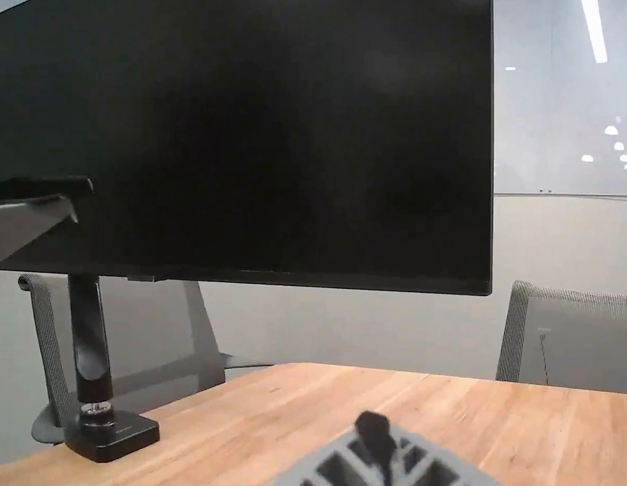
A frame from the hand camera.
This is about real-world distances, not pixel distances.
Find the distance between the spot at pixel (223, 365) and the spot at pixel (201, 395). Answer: My estimate is 0.52 meters.
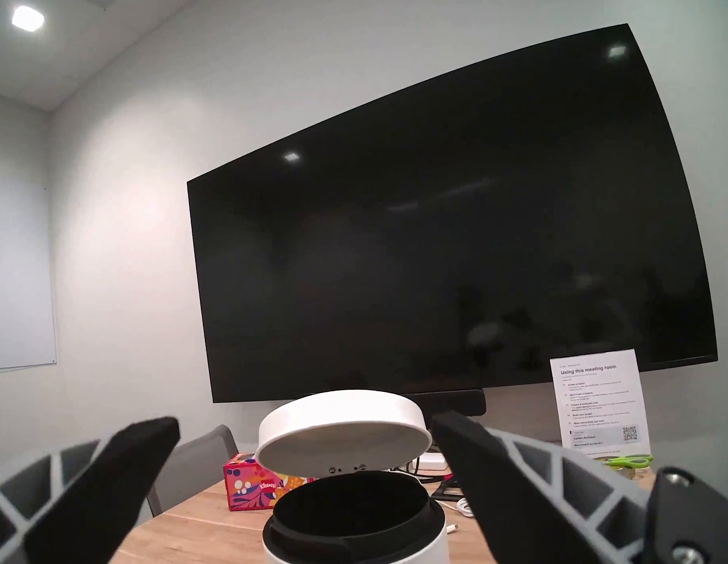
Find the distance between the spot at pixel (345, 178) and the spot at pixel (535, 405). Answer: My estimate is 0.94 meters.
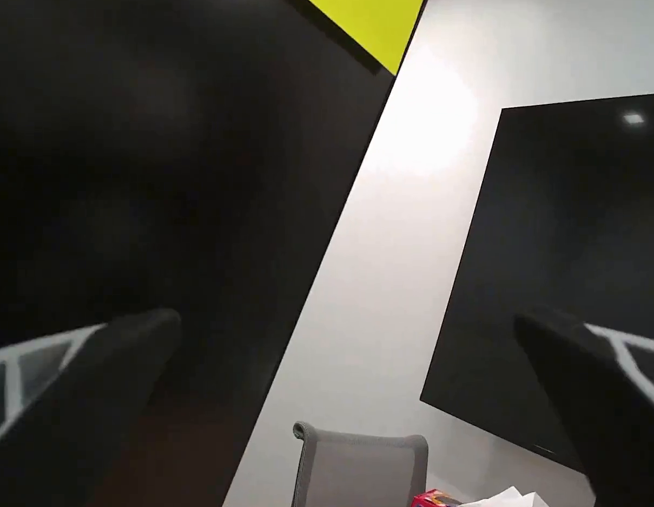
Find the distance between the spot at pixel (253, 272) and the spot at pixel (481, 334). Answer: My estimate is 1.34 meters.
